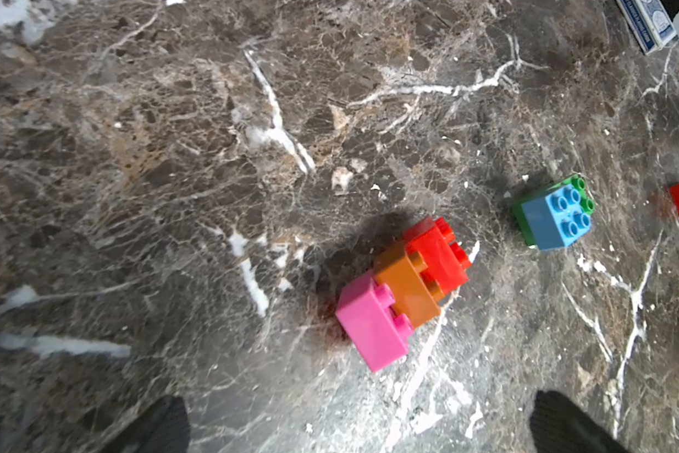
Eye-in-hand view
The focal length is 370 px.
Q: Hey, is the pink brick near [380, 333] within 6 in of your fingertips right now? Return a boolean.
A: True
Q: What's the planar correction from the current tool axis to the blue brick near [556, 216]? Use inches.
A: right 5.1 / down 1.1
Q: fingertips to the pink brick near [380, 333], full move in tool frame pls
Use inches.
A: right 0.4 / down 1.4 / forward 2.3
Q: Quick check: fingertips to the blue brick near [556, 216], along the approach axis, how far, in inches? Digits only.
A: 5.7
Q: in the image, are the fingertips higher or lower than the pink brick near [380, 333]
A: Lower
